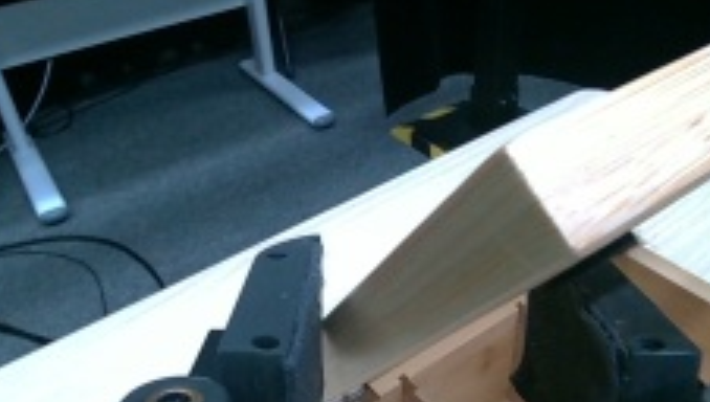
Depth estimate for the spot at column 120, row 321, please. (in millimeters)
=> 427 mm or so.
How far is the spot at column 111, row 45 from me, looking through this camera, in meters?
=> The spot at column 111, row 45 sits about 2.250 m away.
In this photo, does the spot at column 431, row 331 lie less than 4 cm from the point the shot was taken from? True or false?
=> False
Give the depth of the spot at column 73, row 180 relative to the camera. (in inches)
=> 70.1 in or so.
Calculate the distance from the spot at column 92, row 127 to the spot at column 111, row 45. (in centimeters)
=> Roughly 35.4 cm.
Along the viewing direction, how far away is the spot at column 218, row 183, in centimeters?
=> Close to 173.9 cm.
